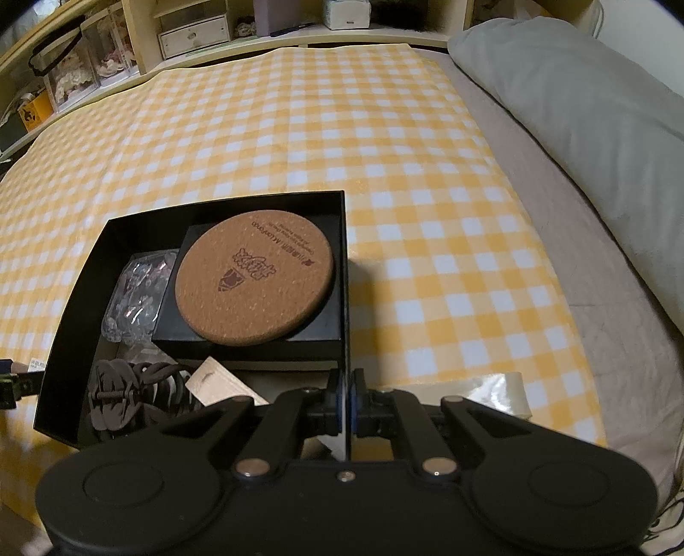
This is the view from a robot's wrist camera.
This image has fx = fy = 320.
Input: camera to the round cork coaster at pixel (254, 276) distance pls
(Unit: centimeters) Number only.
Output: 17.1
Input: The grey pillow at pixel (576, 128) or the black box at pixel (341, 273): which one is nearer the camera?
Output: black box
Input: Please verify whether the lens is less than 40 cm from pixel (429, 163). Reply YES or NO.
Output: YES
